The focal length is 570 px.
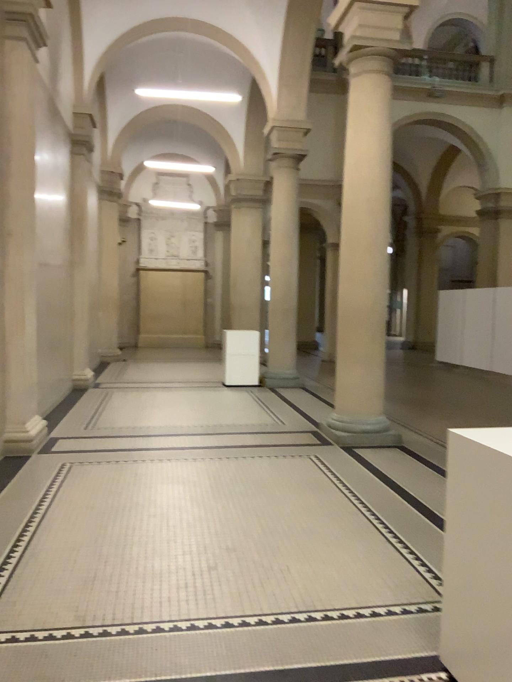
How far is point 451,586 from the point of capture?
2.25 m

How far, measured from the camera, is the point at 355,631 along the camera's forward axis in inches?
102

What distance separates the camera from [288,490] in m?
4.52

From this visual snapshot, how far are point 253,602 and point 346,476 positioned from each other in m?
2.17

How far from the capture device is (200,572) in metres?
3.12

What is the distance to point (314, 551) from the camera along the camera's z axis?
3.42 meters

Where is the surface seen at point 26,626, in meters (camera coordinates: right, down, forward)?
(-1.05, 1.31, 2.60)

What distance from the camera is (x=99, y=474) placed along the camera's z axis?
189 inches

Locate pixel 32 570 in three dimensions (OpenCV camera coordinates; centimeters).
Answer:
(-123, 127, 313)

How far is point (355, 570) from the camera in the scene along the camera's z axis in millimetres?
3189

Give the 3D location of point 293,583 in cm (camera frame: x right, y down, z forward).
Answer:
(19, 130, 302)

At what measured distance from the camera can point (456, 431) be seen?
2287 mm

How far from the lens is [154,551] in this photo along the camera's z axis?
3.38m

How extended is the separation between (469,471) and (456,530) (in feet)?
0.91
